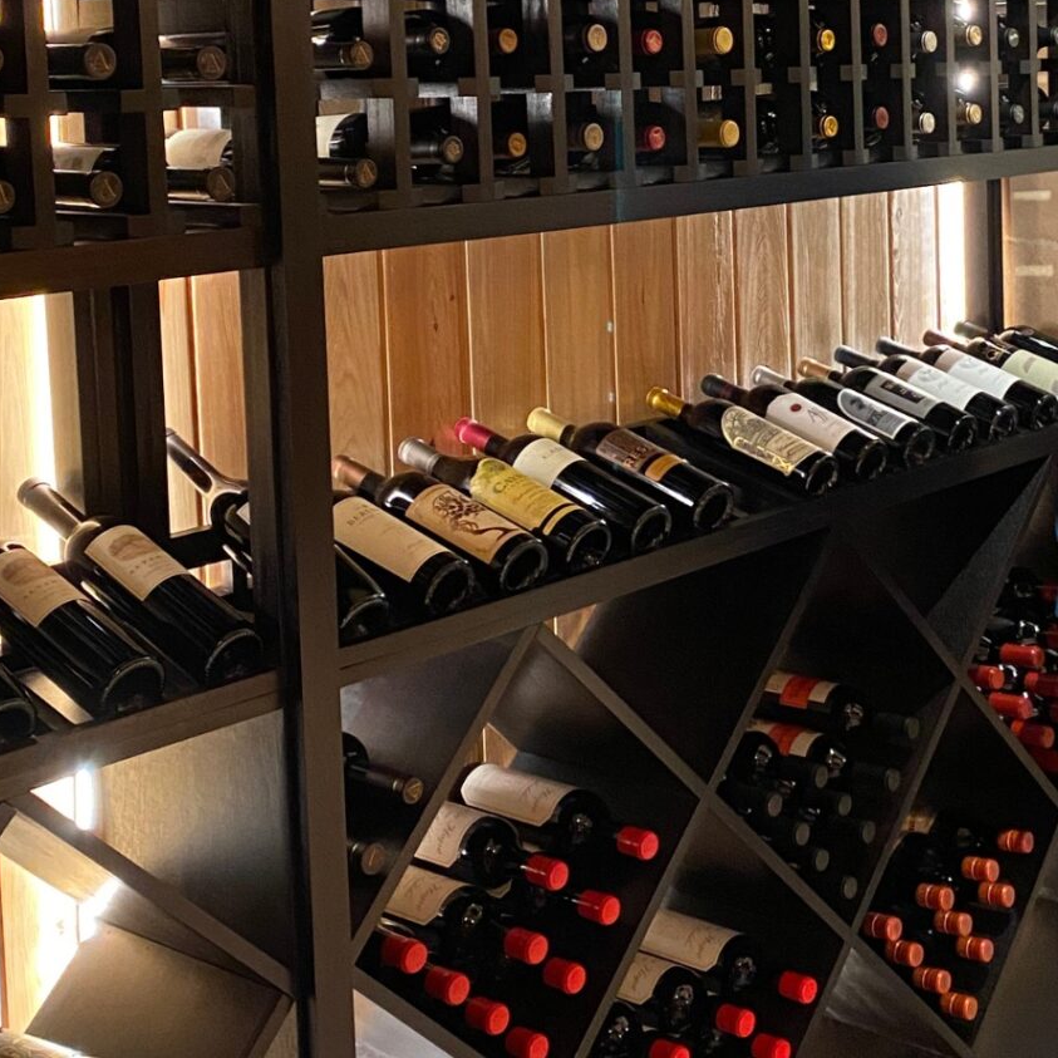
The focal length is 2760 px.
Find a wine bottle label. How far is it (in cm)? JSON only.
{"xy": [382, 537], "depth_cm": 248.8}
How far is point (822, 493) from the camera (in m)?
2.864
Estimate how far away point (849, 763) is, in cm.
310.3
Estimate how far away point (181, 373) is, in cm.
271.6
